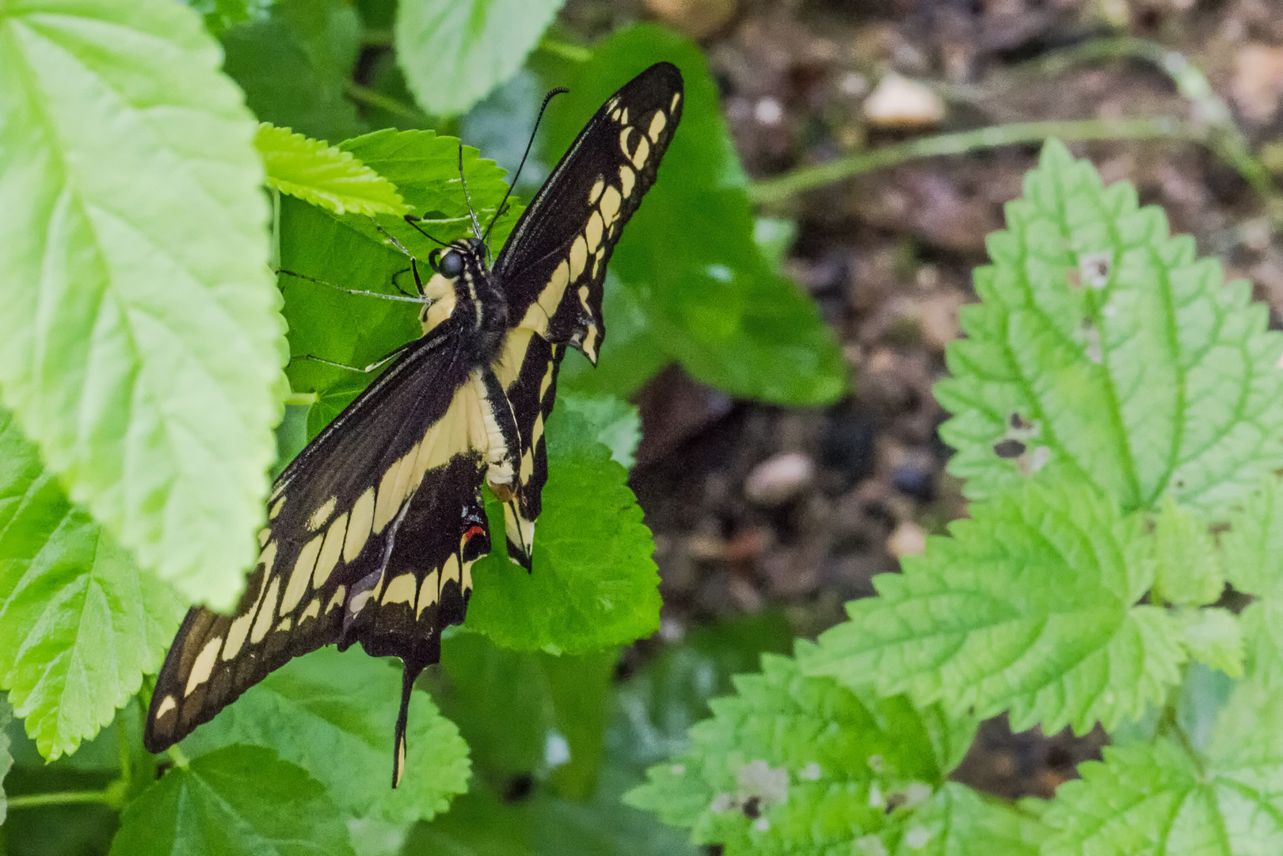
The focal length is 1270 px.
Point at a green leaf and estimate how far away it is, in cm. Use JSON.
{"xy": [1018, 617], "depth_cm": 17.9}
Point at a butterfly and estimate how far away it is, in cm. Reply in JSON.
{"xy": [432, 437], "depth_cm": 16.6}
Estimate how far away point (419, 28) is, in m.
0.179
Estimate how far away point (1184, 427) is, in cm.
19.7
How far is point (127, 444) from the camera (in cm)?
10.7
